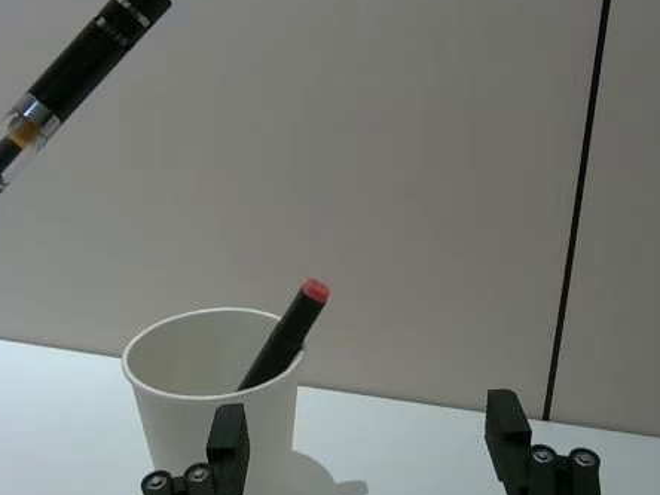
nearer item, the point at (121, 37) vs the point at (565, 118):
The point at (121, 37)
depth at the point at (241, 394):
26.3 centimeters
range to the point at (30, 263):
50.3 centimeters
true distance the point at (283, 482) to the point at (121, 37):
24.7 centimeters
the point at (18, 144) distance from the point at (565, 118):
30.2 centimeters
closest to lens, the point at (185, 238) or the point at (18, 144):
The point at (18, 144)
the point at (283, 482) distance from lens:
31.9 centimeters
